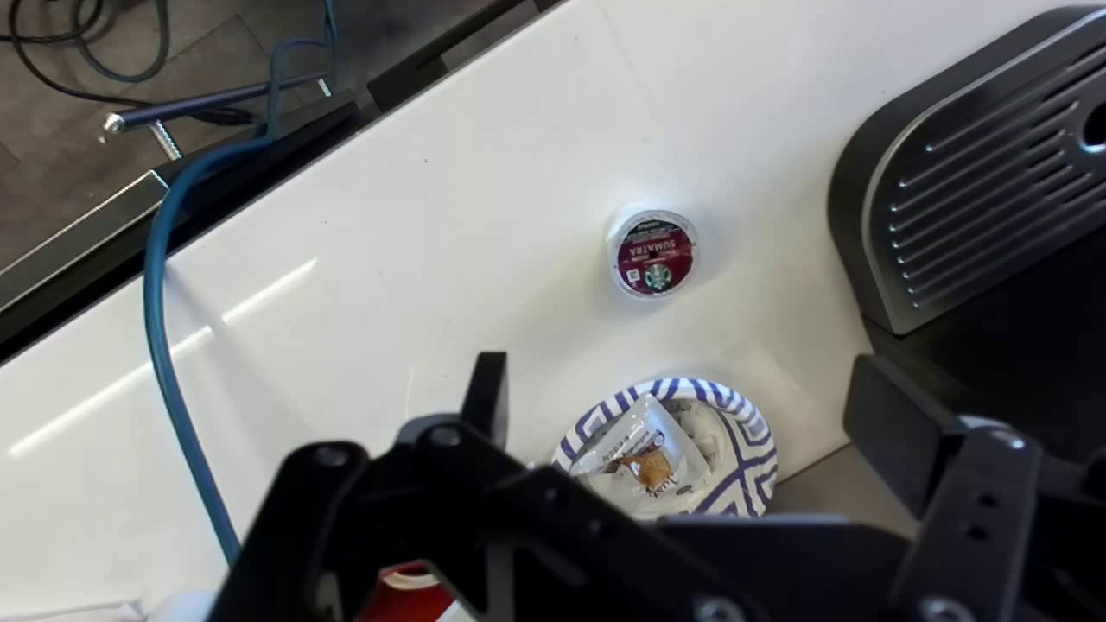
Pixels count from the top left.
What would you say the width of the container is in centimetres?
I'd say 4.4 cm.
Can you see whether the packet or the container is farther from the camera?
The packet is further.
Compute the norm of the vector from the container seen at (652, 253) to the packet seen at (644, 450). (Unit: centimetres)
About 12.8 cm apart.
